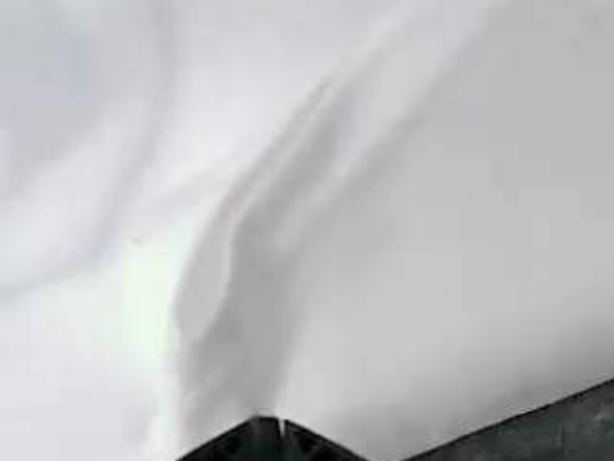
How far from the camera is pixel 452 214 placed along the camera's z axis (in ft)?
0.595

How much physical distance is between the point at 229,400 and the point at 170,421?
1.3cm

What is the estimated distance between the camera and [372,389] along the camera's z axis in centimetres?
17.8

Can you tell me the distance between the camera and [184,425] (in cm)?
17.4

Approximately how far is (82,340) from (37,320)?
0.033 feet

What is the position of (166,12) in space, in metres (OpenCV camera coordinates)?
(-0.028, -0.043, 0.179)

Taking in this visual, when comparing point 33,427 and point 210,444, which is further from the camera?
point 33,427

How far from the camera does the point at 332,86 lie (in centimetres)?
18.0

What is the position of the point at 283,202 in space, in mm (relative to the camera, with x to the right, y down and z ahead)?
(-5, -6, 177)

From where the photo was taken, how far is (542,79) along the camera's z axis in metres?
0.184

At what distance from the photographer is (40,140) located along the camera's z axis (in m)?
0.178

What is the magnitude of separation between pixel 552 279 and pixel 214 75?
0.268 feet

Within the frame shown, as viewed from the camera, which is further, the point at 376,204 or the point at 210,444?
the point at 376,204

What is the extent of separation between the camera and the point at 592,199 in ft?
0.602

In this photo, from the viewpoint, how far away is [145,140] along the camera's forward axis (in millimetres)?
179

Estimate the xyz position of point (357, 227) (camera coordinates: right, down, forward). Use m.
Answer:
(0.010, -0.001, 0.179)

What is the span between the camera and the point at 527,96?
0.601ft

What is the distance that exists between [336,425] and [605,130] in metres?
0.084

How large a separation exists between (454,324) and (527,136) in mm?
42
